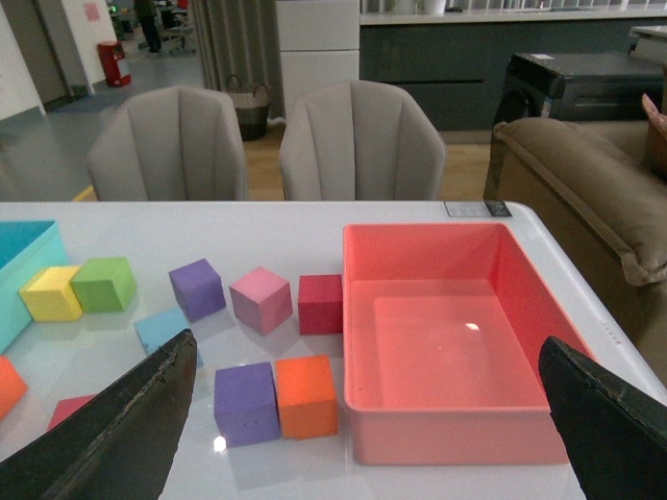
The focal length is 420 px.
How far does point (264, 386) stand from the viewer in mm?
426

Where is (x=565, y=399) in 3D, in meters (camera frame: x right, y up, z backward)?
(0.050, -0.031, -0.089)

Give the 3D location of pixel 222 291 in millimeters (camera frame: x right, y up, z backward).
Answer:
(-164, -53, -611)

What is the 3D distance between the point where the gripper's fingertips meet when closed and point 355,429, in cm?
31.1

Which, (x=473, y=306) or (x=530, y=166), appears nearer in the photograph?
(x=473, y=306)

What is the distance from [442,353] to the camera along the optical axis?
21.10 inches

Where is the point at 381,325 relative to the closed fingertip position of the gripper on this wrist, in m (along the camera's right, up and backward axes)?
(0.060, -0.077, -0.483)

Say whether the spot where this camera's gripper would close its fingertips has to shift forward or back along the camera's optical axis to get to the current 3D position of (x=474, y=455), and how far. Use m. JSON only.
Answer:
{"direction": "forward", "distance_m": 0.300}

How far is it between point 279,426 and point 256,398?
46 millimetres

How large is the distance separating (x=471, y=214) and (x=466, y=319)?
13.83 inches

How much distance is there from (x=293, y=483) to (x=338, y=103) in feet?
3.060

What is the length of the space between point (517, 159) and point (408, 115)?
70.0cm

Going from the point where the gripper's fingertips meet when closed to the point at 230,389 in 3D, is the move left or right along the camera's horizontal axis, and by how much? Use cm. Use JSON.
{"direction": "left", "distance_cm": 11.4}

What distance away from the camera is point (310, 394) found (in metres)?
0.418

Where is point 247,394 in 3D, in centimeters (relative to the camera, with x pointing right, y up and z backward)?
(-8.7, -14.1, -41.9)

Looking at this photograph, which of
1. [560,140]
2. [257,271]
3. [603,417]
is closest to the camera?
[603,417]

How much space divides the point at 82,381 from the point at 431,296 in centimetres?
48.8

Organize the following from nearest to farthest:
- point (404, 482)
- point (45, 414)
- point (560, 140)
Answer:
1. point (404, 482)
2. point (45, 414)
3. point (560, 140)

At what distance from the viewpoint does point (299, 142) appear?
1.059m

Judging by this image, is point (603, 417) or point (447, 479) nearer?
point (603, 417)

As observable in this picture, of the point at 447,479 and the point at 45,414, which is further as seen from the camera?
the point at 45,414

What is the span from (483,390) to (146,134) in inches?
43.15

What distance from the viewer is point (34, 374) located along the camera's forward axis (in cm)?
52.4

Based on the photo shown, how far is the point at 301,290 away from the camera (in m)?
0.560

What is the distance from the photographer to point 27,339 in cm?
57.8

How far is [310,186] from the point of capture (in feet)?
3.653

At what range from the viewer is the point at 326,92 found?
1.086 meters
